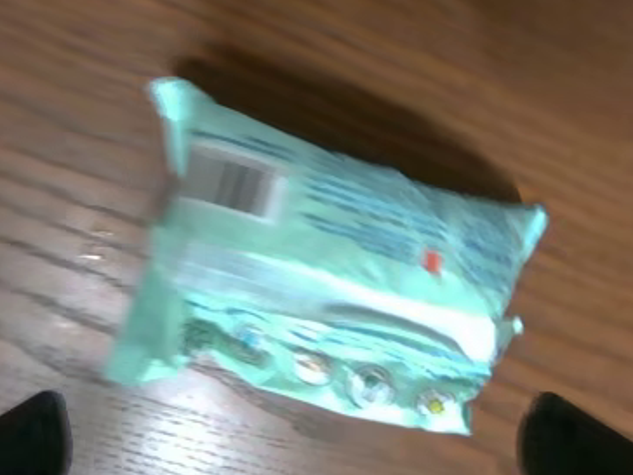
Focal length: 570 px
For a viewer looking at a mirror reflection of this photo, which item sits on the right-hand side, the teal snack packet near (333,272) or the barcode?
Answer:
The barcode
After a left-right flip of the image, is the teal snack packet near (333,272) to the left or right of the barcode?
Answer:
Left
